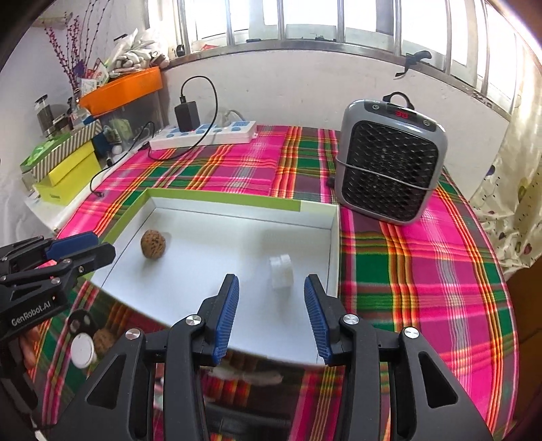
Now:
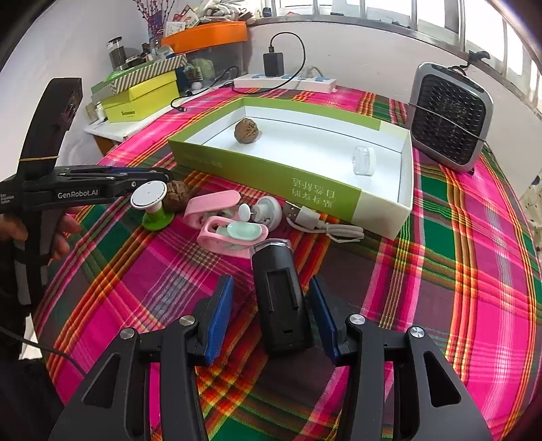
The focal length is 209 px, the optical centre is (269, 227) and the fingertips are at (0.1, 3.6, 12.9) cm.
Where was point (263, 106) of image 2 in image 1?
[170, 197]
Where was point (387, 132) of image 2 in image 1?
[309, 211]
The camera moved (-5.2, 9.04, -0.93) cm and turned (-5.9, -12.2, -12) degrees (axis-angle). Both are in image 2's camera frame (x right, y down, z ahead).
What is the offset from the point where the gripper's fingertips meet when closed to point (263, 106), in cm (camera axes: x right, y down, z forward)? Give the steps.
Same point in image 1: (170, 197)
Lens distortion: too large to triangulate
Depth by eye ~ 26.7 cm
Right of the camera ~ -0.9 cm
Down from the camera ~ -17.5 cm
From the fingertips = (right, down, depth) - fingertips = (-0.9, -17.5, 26.7) - (0.1, 3.6, 12.9) = (-1.0, -21.1, 13.8) cm
Between the fingers? no
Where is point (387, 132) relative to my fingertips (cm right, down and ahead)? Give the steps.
Same point in image 1: (309, 211)
Lens distortion: too large to triangulate
Depth by eye ~ 19.9 cm
Right of the camera ~ 13.8 cm
Down from the camera ~ -11.2 cm
From the fingertips = (right, down, depth) - fingertips = (13.8, -11.2, 19.9) - (0.1, 3.6, 12.9) = (13.7, -14.8, 7.0) cm
Between the fingers? no
